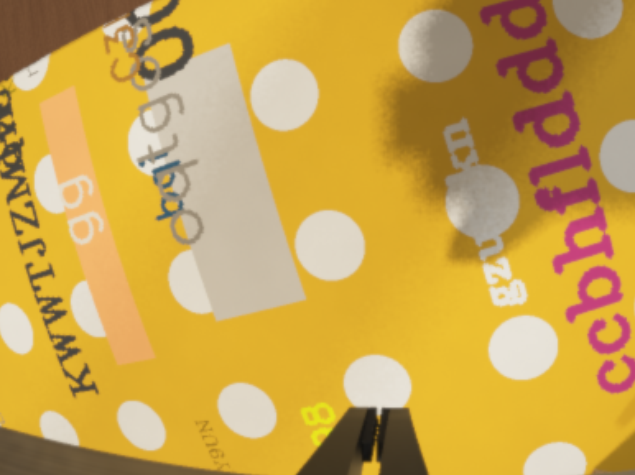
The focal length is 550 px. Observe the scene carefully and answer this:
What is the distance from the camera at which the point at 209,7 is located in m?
0.181

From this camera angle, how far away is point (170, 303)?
205 mm

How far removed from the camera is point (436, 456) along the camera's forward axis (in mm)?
190

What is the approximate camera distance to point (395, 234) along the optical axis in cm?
17.9

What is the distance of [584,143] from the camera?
0.158 metres

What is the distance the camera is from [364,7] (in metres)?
0.168

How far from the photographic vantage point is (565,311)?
0.556 ft

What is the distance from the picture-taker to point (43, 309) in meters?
0.223

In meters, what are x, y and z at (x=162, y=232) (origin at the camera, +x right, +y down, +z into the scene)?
(-0.058, -0.001, 0.200)

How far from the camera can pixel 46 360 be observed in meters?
0.228
